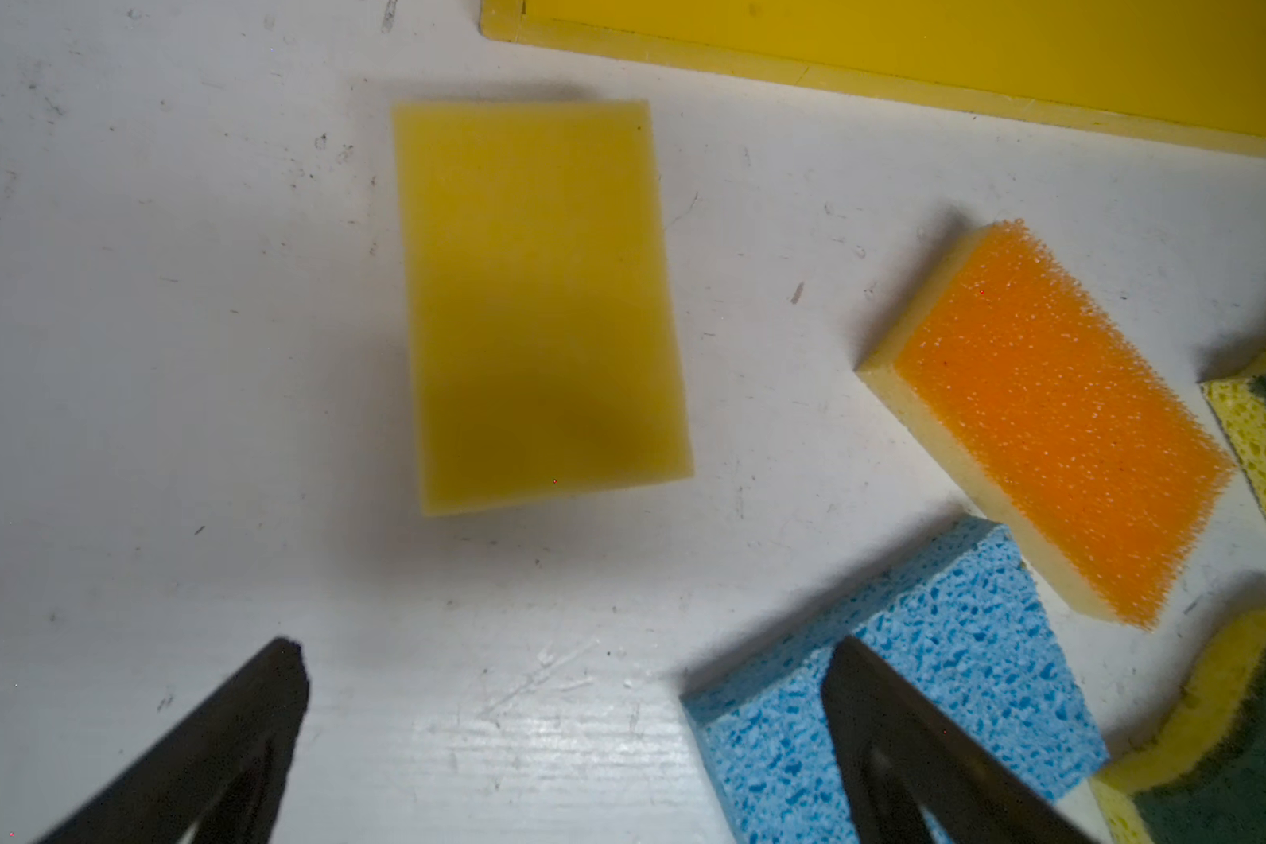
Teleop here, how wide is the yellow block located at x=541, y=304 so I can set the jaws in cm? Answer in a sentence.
The yellow block located at x=541, y=304 is roughly 6.8 centimetres across.
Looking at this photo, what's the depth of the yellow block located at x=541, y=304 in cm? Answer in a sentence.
The range from the camera to the yellow block located at x=541, y=304 is 13.8 centimetres.
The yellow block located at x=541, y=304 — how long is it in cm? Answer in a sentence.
The actual length of the yellow block located at x=541, y=304 is close to 9.6 centimetres.
